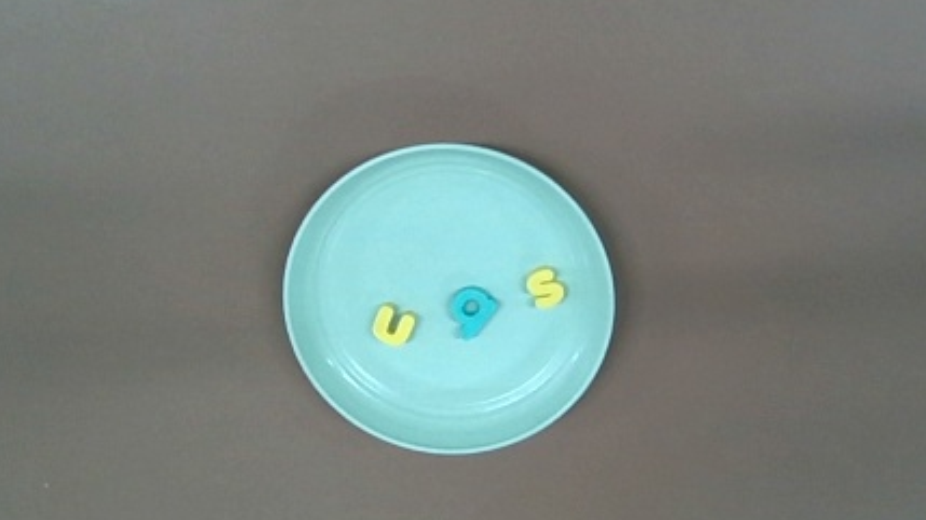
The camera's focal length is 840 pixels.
Grasp planning: width of the blue plate at (x=450, y=290)?
a. 5.5 inches
b. 7.9 inches
Answer:
b.
The blue plate at (x=450, y=290) is how far from the camera?
a. 36.7 inches
b. 20.6 inches
Answer:
b.
